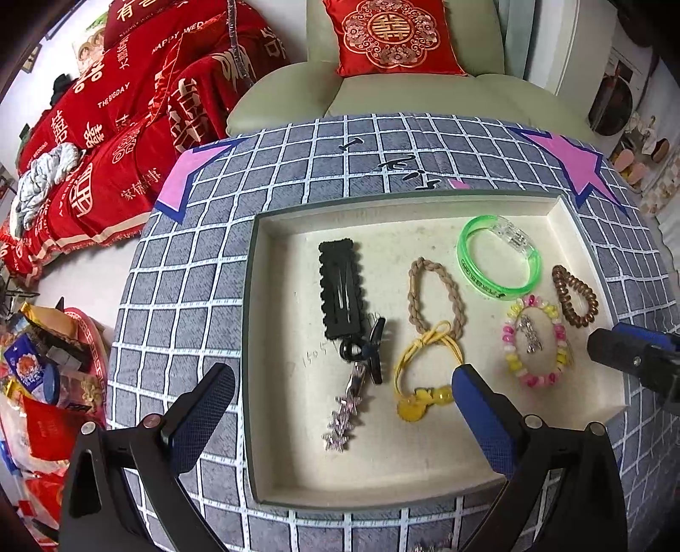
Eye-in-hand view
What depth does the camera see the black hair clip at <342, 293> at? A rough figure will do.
approximately 0.19 metres
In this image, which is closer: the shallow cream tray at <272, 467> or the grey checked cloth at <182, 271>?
the shallow cream tray
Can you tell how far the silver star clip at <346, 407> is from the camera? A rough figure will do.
approximately 0.16 metres
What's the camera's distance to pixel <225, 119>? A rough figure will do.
approximately 0.58 metres
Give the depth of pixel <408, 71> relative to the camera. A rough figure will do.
approximately 0.57 metres
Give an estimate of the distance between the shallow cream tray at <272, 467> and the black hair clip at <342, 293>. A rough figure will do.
approximately 0.13 metres
